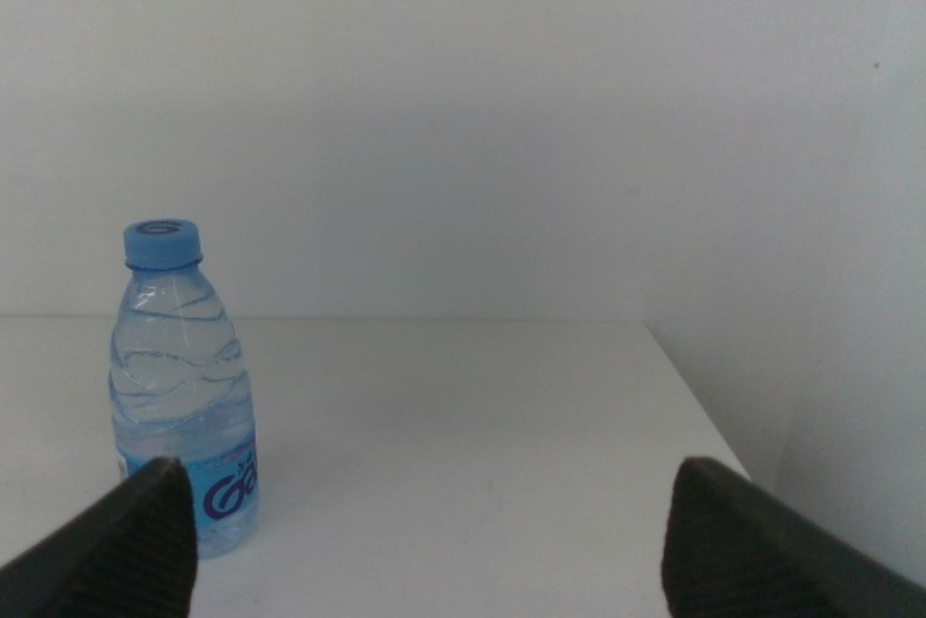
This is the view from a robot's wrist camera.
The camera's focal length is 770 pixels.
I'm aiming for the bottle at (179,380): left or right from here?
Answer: left
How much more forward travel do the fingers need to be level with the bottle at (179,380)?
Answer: ~21.1cm
